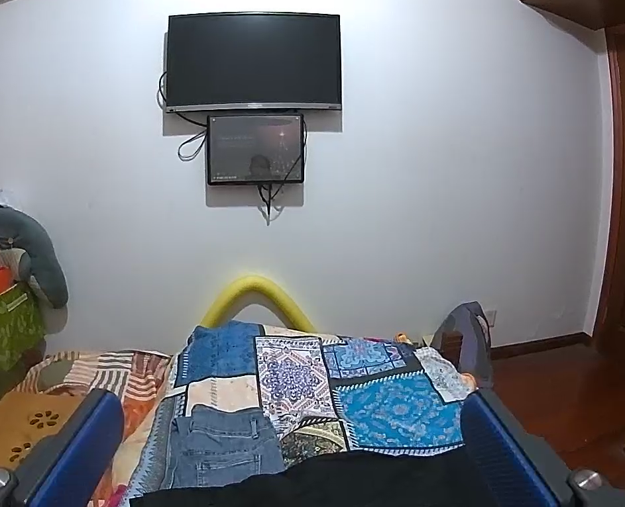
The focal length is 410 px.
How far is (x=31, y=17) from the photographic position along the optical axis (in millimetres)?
1346

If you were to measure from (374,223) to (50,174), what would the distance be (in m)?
1.49

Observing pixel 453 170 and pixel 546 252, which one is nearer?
pixel 453 170

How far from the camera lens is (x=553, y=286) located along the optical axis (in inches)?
83.35

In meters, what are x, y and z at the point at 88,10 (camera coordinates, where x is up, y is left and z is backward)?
(1.129, 0.992, -1.403)

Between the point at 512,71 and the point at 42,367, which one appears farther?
the point at 512,71

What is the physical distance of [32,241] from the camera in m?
1.42

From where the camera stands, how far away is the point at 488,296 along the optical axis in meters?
2.03

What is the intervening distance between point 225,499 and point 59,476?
20.80 inches

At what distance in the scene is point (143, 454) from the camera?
69.0 cm

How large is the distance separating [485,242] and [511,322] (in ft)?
1.74

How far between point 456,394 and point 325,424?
31.2 centimetres

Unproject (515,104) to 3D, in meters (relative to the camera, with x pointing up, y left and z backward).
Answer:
(0.786, -1.059, -1.834)

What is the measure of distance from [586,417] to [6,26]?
3.32 meters

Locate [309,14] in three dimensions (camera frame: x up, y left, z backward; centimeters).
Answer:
(102.2, 0.0, -152.9)

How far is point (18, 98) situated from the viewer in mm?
1420

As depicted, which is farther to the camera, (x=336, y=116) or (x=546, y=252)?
(x=546, y=252)

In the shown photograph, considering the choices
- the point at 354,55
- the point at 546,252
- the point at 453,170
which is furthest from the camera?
the point at 546,252

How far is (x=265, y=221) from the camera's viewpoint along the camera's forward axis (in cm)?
175.0

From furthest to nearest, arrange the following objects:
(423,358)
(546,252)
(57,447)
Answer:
(546,252) > (423,358) > (57,447)

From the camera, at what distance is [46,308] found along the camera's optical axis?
1.63 meters

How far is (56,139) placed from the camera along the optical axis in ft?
4.93

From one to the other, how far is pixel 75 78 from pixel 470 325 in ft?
6.96
